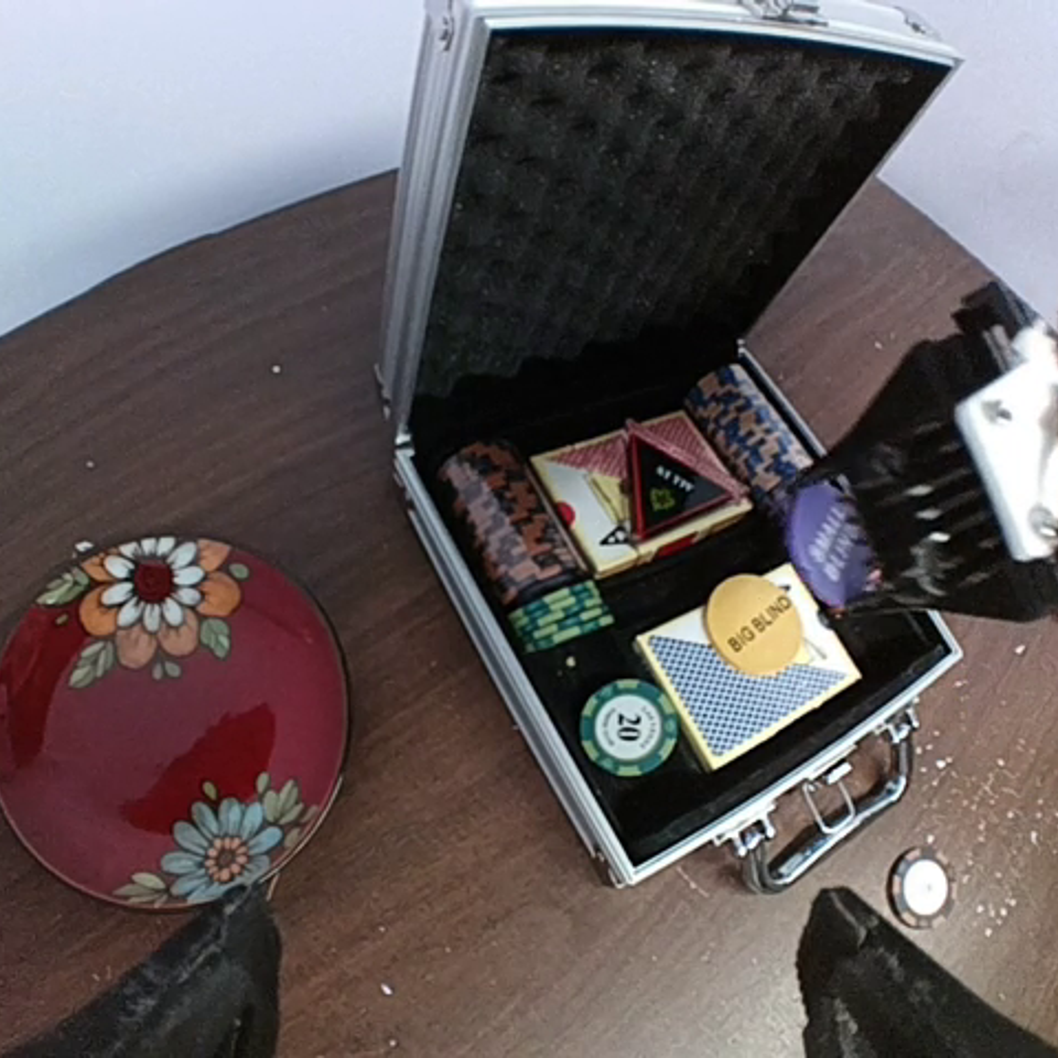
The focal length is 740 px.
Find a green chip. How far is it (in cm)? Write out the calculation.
Location: (629, 717)
Edge pixels: (595, 694), (662, 761)
Span in pixels = √((662 - 595)² + (761 - 694)²) = 95 px
Real span ≈ 3.9 cm
Depth = focal length × real span / span in pixels = 740 × 3.9 / 95 = 30.4 cm
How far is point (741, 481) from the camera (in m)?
0.356
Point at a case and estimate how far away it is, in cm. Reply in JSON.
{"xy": [624, 175], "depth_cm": 23.9}
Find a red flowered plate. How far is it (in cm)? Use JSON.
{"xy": [168, 695], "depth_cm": 27.6}
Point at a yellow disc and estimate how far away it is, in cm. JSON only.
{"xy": [750, 616], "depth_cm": 31.4}
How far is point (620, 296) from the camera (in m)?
0.318
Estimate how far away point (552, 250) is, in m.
0.264
